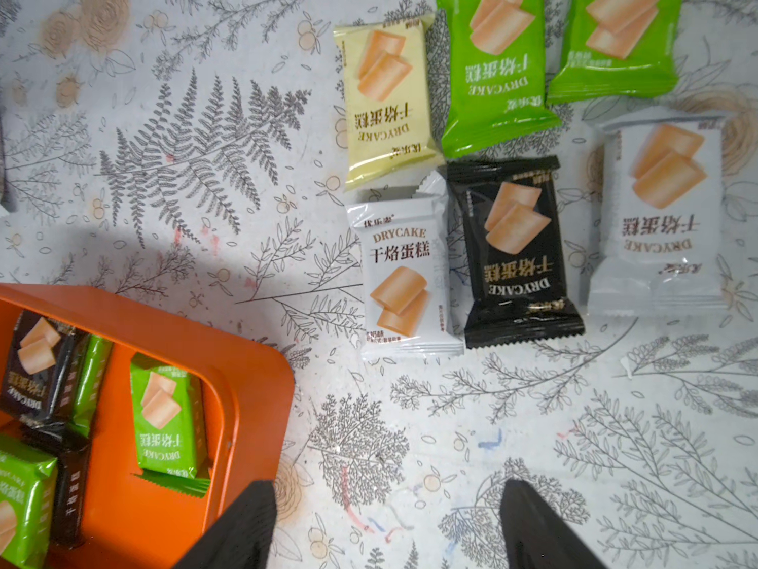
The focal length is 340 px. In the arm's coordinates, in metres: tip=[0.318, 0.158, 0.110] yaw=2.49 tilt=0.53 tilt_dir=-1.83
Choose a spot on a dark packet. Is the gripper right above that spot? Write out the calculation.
Dark packet: at (505, 193)
Spot straight below the gripper: (427, 407)
Error right in the picture ≈ 0.040 m
Error up in the picture ≈ 0.103 m
Picture right, in the arm's axes = (cos(yaw), sin(yaw)) = (cos(2.49), sin(2.49)) = (-0.795, 0.606)
Picture up, in the arm's axes = (-sin(yaw), cos(yaw)) = (-0.606, -0.795)
Move = error right · picture right + error up · picture up = 0.040 · (-0.795, 0.606) + 0.103 · (-0.606, -0.795) = (-0.094, -0.058) m
Target = tip + move = (0.318, 0.158) + (-0.094, -0.058) = (0.224, 0.100) m
Distance to move = √((-0.094)² + (-0.058)²) = 0.110 m
Lined up (within 0.02 m)? 0.110 ≥ 0.02, so no
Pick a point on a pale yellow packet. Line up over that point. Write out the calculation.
Pale yellow packet: at (384, 49)
Spot straight below the gripper: (427, 407)
Error right in the picture ≈ -0.021 m
Error up in the picture ≈ 0.174 m
Picture right, in the arm's axes = (cos(yaw), sin(yaw)) = (cos(2.49), sin(2.49)) = (-0.795, 0.606)
Picture up, in the arm's axes = (-sin(yaw), cos(yaw)) = (-0.606, -0.795)
Move = error right · picture right + error up · picture up = -0.021 · (-0.795, 0.606) + 0.174 · (-0.606, -0.795) = (-0.089, -0.151) m
Target = tip + move = (0.318, 0.158) + (-0.089, -0.151) = (0.229, 0.007) m
Distance to move = √((-0.089)² + (-0.151)²) = 0.175 m
Already lined up (within 0.02 m)? 0.175 ≥ 0.02, so no
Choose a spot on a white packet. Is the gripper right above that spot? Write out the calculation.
White packet: at (657, 273)
Spot straight below the gripper: (427, 407)
Error right in the picture ≈ 0.104 m
Error up in the picture ≈ 0.066 m
Picture right, in the arm's axes = (cos(yaw), sin(yaw)) = (cos(2.49), sin(2.49)) = (-0.795, 0.606)
Picture up, in the arm's axes = (-sin(yaw), cos(yaw)) = (-0.606, -0.795)
Move = error right · picture right + error up · picture up = 0.104 · (-0.795, 0.606) + 0.066 · (-0.606, -0.795) = (-0.123, 0.011) m
Target = tip + move = (0.318, 0.158) + (-0.123, 0.011) = (0.195, 0.169) m
Distance to move = √((-0.123)² + 0.011²) = 0.123 m
Lined up (within 0.02 m)? 0.123 ≥ 0.02, so no
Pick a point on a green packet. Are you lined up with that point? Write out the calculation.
Green packet: at (620, 34)
Spot straight below the gripper: (427, 407)
Error right in the picture ≈ 0.089 m
Error up in the picture ≈ 0.166 m
Picture right, in the arm's axes = (cos(yaw), sin(yaw)) = (cos(2.49), sin(2.49)) = (-0.795, 0.606)
Picture up, in the arm's axes = (-sin(yaw), cos(yaw)) = (-0.606, -0.795)
Move = error right · picture right + error up · picture up = 0.089 · (-0.795, 0.606) + 0.166 · (-0.606, -0.795) = (-0.171, -0.078) m
Target = tip + move = (0.318, 0.158) + (-0.171, -0.078) = (0.147, 0.080) m
Distance to move = √((-0.171)² + (-0.078)²) = 0.188 m
Lined up (within 0.02 m)? 0.188 ≥ 0.02, so no
